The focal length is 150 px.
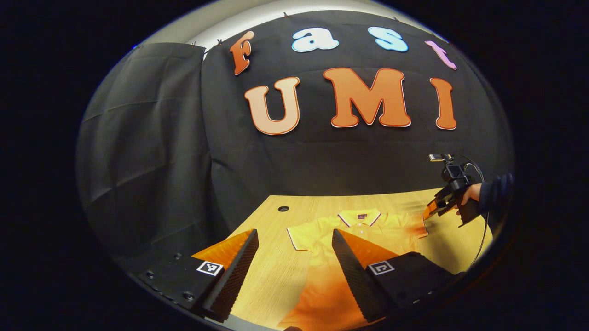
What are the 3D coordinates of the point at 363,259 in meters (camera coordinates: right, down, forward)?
(0.052, 0.078, 0.081)

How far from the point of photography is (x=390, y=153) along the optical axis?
60.5 cm

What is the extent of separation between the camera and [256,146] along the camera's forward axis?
84.5 cm

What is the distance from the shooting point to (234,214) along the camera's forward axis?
2.978 ft

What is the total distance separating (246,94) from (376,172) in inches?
34.27

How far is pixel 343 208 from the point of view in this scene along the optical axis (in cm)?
66.8

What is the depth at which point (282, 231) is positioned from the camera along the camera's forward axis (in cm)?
55.4

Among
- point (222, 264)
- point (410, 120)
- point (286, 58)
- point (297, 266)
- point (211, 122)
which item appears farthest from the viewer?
point (211, 122)

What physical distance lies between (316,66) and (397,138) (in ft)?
1.806

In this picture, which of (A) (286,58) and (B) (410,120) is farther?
(A) (286,58)

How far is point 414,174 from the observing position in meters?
0.592

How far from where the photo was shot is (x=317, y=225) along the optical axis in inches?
22.39

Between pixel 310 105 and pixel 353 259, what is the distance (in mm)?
694

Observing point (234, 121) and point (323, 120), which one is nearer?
point (323, 120)

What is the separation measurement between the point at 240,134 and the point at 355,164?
673 millimetres

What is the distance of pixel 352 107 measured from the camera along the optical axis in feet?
1.865

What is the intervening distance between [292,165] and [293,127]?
23.4 cm

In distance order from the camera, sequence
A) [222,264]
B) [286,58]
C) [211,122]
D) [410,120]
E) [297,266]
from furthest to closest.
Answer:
1. [211,122]
2. [286,58]
3. [410,120]
4. [297,266]
5. [222,264]

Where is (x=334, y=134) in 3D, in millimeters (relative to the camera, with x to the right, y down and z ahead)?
(189, -184, 659)

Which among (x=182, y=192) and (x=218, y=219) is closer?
(x=182, y=192)

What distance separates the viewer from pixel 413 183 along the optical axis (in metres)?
0.611

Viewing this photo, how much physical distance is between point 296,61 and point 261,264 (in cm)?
100.3

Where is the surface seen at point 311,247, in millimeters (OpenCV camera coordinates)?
(59, 311, 441)
